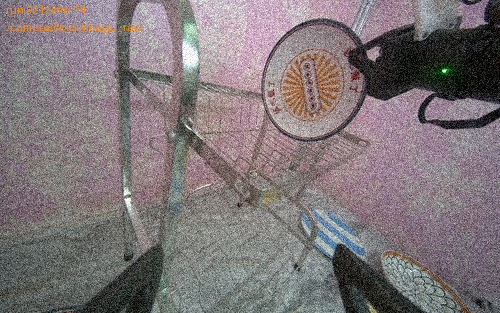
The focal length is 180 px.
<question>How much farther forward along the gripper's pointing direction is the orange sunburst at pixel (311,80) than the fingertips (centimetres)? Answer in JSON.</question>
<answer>{"answer_cm": 30.2}</answer>
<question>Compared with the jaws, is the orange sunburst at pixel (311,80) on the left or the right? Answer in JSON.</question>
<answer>{"answer": "right"}</answer>
